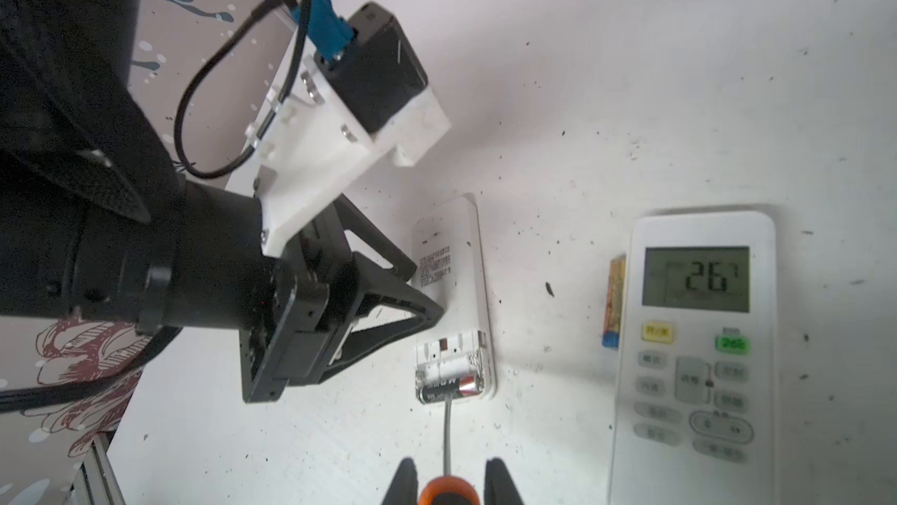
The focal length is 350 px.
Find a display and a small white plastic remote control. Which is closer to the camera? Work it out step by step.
Display: at (690, 277), depth ≈ 15.4 cm
Small white plastic remote control: at (693, 496), depth ≈ 13.1 cm
Comparison: 13.1 < 15.4
Closer to the camera: small white plastic remote control
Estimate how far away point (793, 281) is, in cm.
14.6
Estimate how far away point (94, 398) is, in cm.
52.4
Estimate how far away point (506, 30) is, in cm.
29.8
